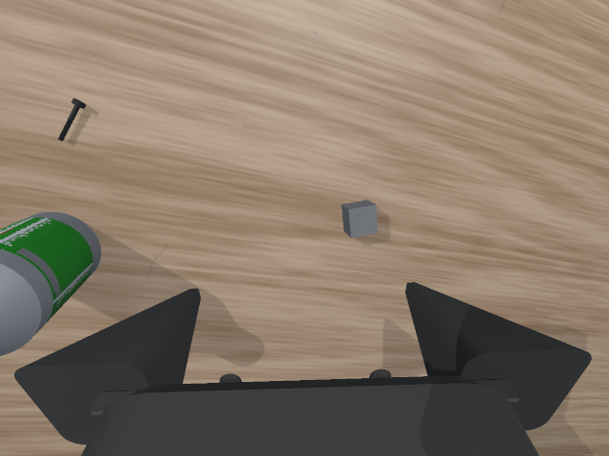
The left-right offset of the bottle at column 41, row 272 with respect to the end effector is 5.2 in left.
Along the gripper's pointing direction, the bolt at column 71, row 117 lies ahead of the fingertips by 4.6 in.
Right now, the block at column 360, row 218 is 5.3 in from the gripper tips.
